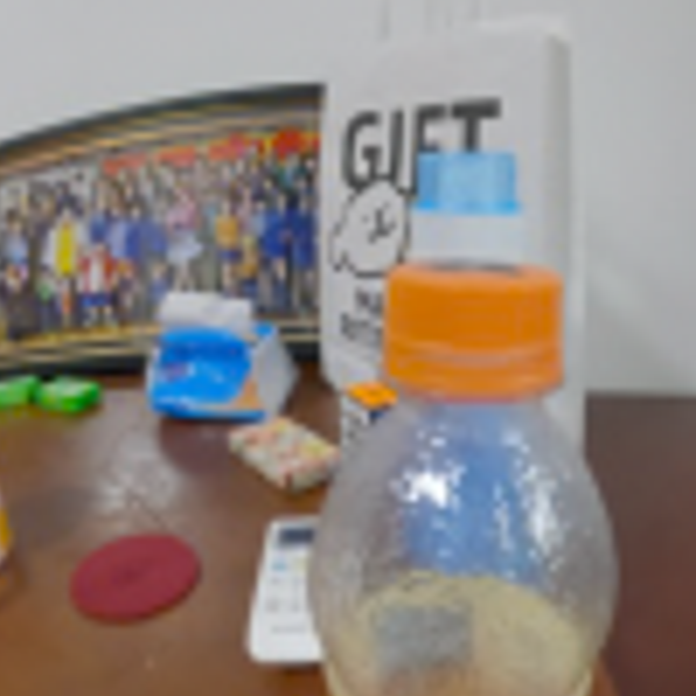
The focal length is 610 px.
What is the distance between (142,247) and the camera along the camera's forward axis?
918mm

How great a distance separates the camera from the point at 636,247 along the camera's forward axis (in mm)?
924

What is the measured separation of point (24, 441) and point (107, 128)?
498 millimetres

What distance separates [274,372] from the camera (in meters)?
0.736

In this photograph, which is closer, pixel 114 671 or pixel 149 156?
pixel 114 671

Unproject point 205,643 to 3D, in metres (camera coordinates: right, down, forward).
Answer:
(-0.102, 0.189, 0.362)

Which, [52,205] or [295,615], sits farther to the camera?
[52,205]

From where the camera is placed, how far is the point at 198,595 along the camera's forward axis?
0.412 meters

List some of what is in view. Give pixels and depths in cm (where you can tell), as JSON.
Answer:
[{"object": "small orange-and-white box", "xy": [281, 455], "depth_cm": 57.8}, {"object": "blue-topped container", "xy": [205, 358], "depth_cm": 75.3}, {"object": "orange cap", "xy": [483, 337]}, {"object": "clear plastic bottle", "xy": [462, 636]}]

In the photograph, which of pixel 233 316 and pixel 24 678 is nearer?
pixel 24 678

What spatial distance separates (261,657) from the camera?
1.047 ft

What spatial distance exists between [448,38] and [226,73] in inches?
20.67

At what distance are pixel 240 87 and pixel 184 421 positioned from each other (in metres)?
0.548

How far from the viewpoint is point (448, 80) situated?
52.3 centimetres

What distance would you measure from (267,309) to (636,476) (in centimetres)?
57.7

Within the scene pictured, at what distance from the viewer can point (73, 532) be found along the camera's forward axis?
0.499 meters

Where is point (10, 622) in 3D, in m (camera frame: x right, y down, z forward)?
(-0.271, 0.189, 0.378)

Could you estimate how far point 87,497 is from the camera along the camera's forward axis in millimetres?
560
